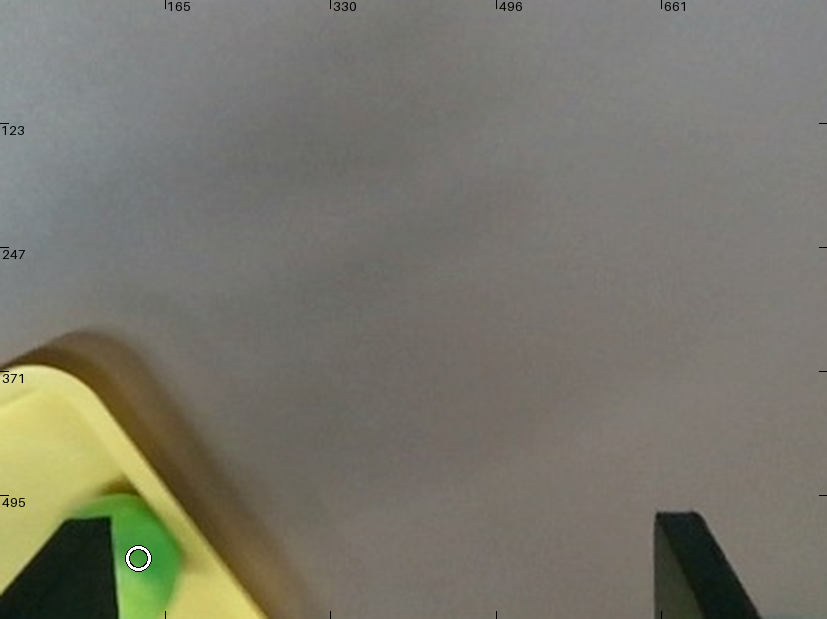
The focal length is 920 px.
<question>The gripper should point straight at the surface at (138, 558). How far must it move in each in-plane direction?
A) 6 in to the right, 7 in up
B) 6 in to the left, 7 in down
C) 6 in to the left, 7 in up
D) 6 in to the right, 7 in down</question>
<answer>B</answer>
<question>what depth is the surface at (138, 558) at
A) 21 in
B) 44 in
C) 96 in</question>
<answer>A</answer>
